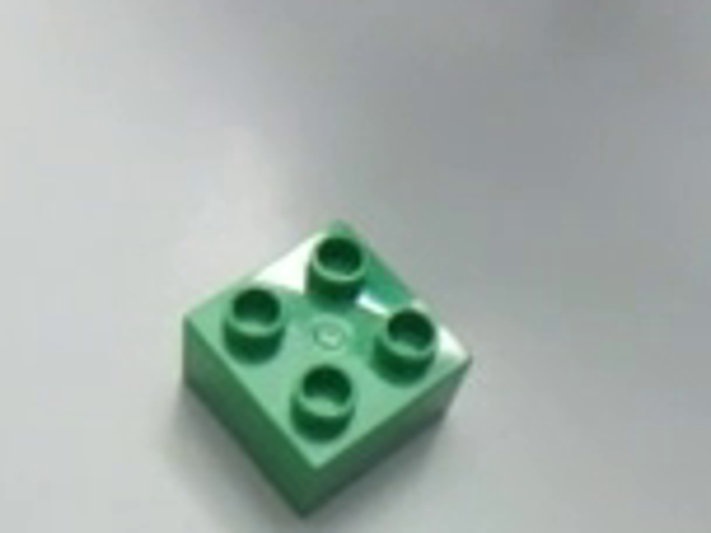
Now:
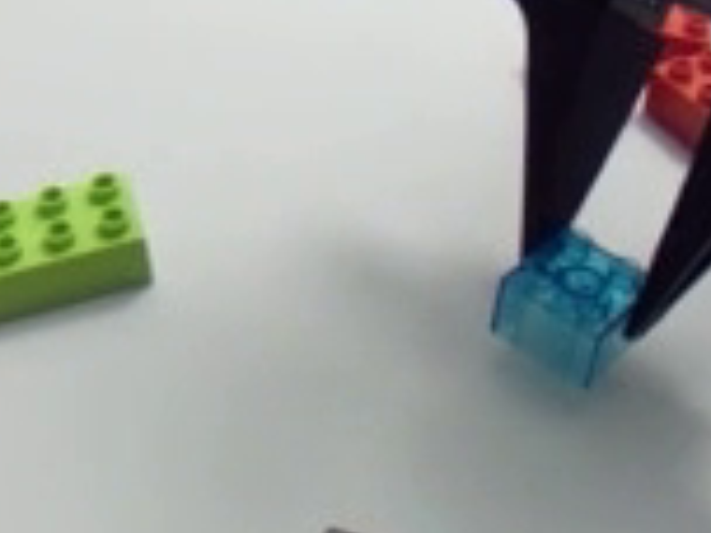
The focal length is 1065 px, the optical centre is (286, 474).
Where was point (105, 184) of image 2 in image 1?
out of view
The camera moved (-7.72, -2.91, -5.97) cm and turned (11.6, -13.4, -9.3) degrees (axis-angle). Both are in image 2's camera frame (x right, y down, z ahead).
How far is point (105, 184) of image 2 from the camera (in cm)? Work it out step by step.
Same point in image 1: out of view, so can't triangulate
Depth by eye: about 30.7 cm
